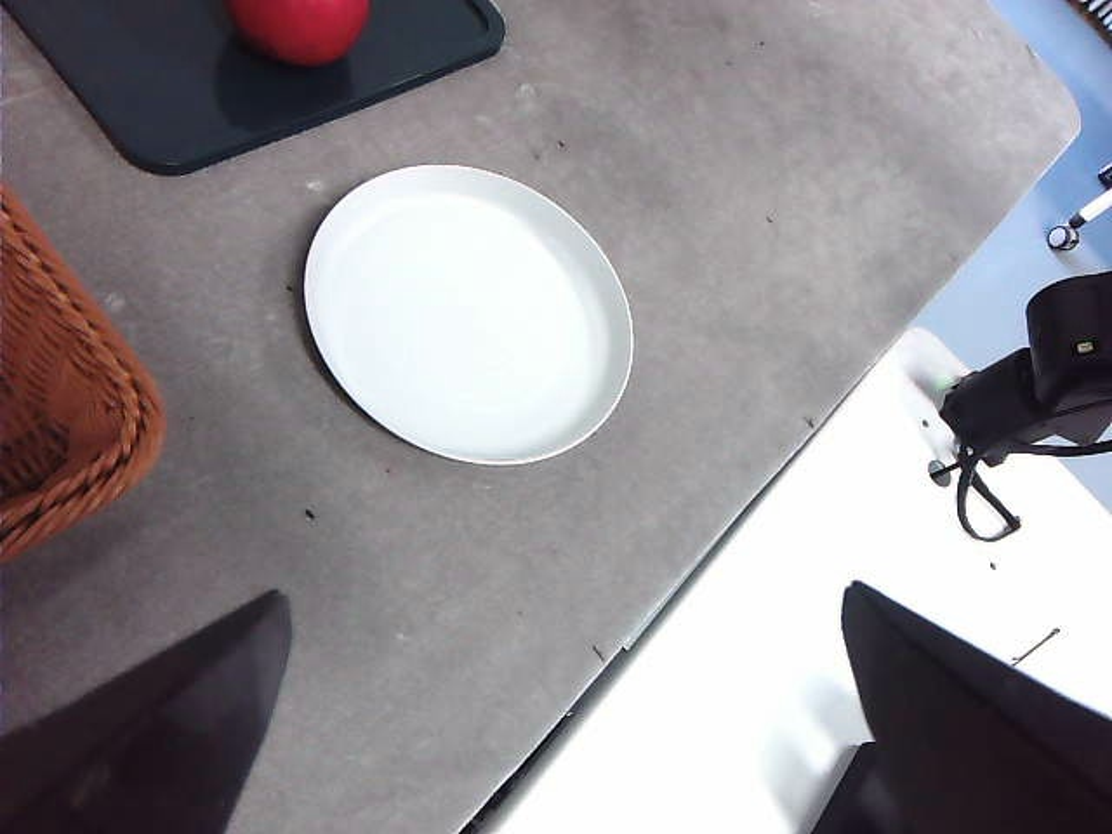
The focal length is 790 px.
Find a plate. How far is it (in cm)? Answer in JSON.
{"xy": [469, 311], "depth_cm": 45.0}
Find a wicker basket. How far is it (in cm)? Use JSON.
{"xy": [82, 424], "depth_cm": 32.2}
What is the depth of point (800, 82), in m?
0.670
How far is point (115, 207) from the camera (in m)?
0.396
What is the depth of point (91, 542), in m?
0.336
